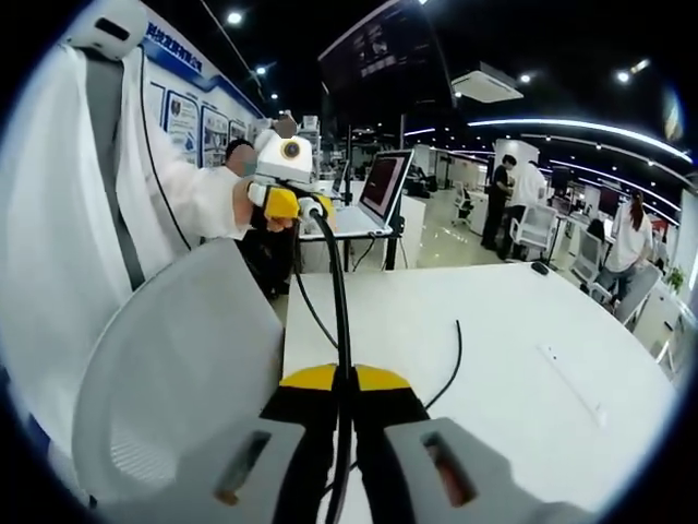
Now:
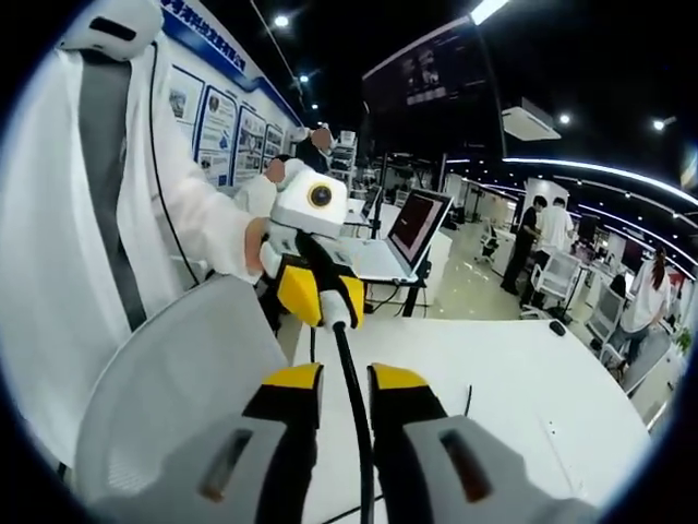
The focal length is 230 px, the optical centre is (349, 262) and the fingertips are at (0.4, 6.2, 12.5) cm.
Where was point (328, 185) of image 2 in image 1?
[296, 141]
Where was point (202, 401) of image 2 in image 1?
[204, 370]
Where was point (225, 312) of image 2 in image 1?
[218, 273]
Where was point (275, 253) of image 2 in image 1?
[261, 186]
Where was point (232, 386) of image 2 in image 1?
[235, 356]
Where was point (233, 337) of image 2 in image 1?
[229, 299]
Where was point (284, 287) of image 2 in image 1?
[269, 207]
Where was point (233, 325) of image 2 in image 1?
[227, 287]
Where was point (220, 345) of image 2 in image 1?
[217, 305]
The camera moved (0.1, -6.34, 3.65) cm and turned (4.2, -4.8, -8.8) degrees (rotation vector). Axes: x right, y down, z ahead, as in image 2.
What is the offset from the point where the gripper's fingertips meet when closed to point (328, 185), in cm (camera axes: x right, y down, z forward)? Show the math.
Match in image 1: (296, 141)
Lens distortion: too large to triangulate
Depth by eye ≈ 24.2 cm
Right of the camera ≈ -2.2 cm
Down from the camera ≈ -8.5 cm
From the fingertips = (right, down, depth) - fingertips = (-2.2, -8.5, 24.2) - (0.4, 6.2, 12.5) = (-2.6, -14.7, 11.7) cm
Would closing now pinch that exact spot? no
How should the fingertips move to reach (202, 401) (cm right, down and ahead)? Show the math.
Match in image 1: (204, 370)
Lens distortion: too large to triangulate
Depth by eye ≈ 21.5 cm
Right of the camera ≈ -19.3 cm
Down from the camera ≈ 18.3 cm
From the fingertips = (right, down, depth) - fingertips = (-19.3, 18.3, 21.5) - (0.4, 6.2, 12.5) = (-19.7, 12.1, 9.0) cm
Would closing now pinch that exact spot? no
